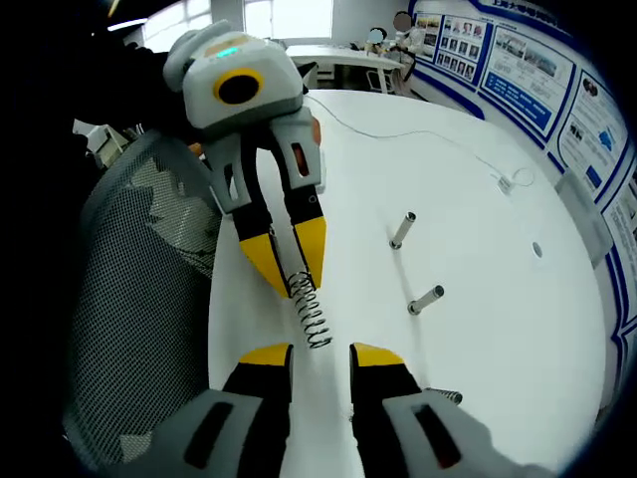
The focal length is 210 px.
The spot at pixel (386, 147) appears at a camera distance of 38.1 cm.
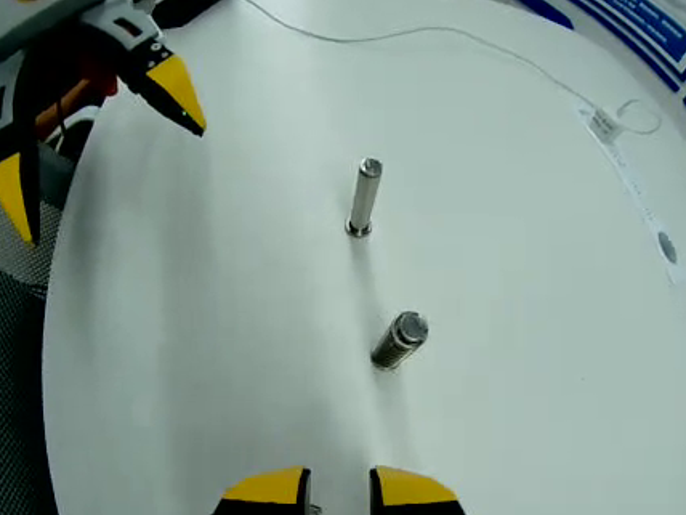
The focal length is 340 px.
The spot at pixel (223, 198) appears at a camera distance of 21.9 cm.
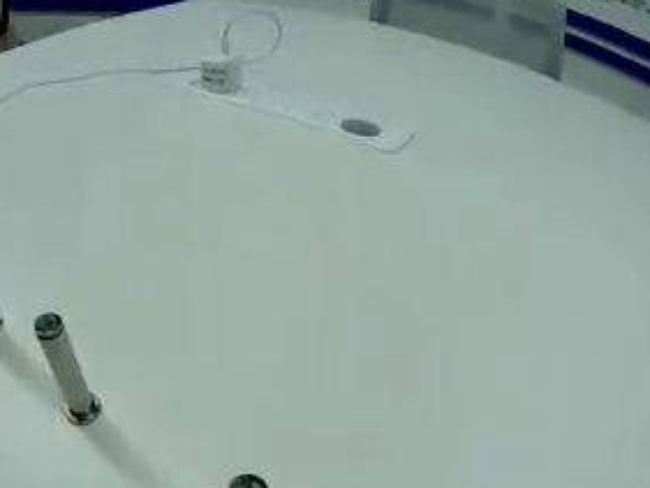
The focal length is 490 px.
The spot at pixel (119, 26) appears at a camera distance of 81.6 cm.
